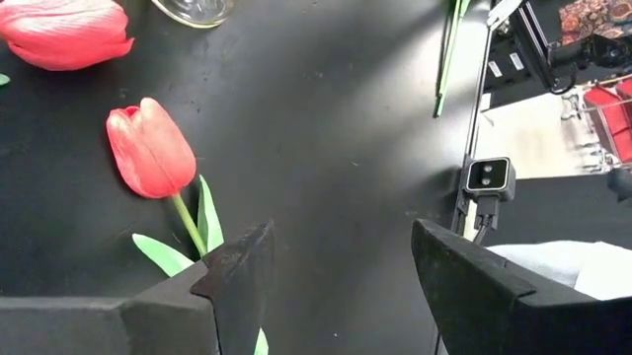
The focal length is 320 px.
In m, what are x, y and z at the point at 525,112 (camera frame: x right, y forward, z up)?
(2.211, 3.373, 0.715)

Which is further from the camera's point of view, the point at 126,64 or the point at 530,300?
the point at 126,64

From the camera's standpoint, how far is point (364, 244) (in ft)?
0.919

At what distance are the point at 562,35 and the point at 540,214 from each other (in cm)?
147.6

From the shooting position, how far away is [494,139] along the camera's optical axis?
2.837 meters

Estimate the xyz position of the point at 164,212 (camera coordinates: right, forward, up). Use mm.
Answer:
(-87, 179, -18)

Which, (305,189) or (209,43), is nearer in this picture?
(209,43)

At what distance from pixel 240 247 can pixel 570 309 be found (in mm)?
67

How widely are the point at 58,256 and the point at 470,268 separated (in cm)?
17.4

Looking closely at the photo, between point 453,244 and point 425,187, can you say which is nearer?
point 453,244

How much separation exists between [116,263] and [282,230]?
103 millimetres

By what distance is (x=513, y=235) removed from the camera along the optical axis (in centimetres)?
210.5

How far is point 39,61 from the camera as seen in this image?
0.138 m

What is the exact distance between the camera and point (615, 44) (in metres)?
0.606

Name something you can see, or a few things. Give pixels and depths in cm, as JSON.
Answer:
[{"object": "red tulip", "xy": [149, 148], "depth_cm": 15.6}]

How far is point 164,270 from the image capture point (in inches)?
6.68

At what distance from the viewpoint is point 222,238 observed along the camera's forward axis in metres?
0.191

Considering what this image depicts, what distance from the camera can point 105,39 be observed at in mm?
146
